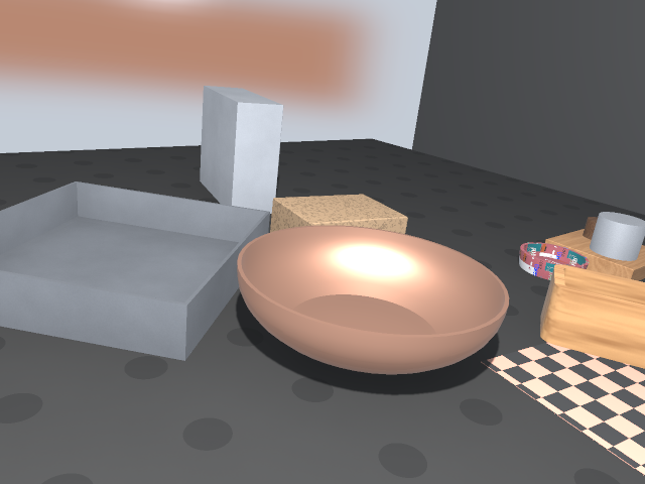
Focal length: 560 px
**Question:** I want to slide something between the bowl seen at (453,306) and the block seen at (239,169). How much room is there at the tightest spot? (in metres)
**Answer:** 0.153

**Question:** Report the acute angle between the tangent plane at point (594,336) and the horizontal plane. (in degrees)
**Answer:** 90

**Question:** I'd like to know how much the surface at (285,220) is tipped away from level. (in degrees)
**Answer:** 90

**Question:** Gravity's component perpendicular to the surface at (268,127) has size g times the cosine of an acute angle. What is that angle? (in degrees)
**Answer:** 90

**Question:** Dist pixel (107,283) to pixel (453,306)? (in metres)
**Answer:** 0.218

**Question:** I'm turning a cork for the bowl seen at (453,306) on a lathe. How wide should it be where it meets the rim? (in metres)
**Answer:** 0.148

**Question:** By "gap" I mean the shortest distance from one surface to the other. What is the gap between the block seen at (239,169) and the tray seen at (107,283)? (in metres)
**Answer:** 0.070

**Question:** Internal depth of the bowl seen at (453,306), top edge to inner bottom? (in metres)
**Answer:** 0.038

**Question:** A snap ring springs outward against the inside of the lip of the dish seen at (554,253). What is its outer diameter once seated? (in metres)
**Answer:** 0.050

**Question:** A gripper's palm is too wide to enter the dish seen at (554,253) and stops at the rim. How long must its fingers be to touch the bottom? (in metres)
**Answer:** 0.011

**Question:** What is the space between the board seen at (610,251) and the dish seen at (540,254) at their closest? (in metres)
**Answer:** 0.007

